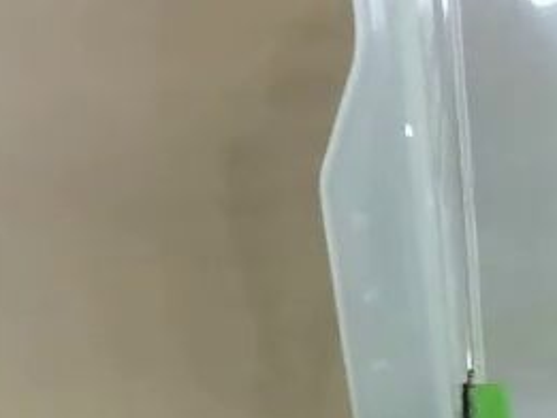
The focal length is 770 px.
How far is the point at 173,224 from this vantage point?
0.177m

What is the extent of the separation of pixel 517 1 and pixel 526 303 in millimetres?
70

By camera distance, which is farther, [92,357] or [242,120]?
[92,357]

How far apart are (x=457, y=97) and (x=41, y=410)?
0.451ft

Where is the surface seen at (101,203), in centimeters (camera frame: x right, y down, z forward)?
(-4.2, -0.1, 17.8)

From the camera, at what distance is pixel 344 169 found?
9.0 cm

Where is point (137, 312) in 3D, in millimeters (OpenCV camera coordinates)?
(-35, 25, 187)

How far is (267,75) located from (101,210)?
2.00 inches

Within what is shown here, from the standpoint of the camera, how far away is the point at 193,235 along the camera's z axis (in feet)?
0.582

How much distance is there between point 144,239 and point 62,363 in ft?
0.146

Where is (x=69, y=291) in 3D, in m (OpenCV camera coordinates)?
(-0.052, 0.020, 0.188)

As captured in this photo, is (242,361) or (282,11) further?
(242,361)

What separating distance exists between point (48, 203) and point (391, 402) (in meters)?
0.110

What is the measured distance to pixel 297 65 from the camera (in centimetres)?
16.0

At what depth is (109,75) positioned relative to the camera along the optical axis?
0.549 ft

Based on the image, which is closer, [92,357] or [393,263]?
[393,263]

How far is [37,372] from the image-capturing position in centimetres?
19.8

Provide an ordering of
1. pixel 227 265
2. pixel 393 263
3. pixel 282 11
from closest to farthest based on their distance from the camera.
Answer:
pixel 393 263, pixel 282 11, pixel 227 265

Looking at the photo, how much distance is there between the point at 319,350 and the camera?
184 millimetres

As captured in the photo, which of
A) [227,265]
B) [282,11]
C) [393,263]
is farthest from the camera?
[227,265]

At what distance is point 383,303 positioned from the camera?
97mm

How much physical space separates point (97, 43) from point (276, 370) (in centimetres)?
8.8

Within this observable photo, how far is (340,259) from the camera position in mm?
93
